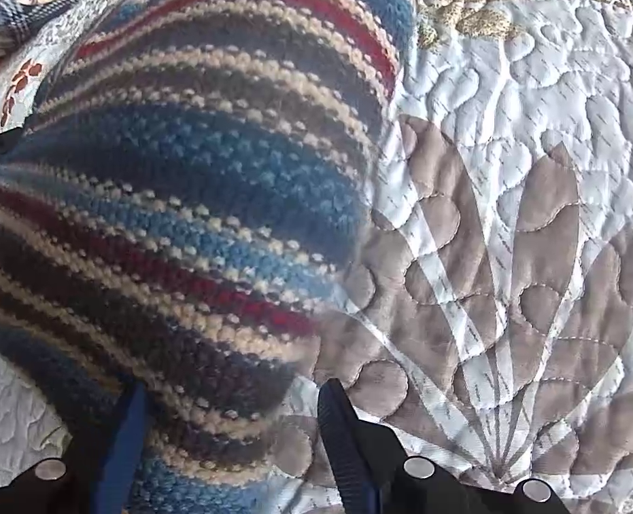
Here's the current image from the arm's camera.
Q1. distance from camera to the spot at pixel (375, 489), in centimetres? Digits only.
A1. 7.6

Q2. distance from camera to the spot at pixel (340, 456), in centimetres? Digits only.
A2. 9.4

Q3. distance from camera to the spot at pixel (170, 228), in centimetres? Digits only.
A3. 10.9

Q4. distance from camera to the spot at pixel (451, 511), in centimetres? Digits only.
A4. 6.7

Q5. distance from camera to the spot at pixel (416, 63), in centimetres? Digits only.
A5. 17.8

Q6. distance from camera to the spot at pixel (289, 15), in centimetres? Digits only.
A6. 11.6

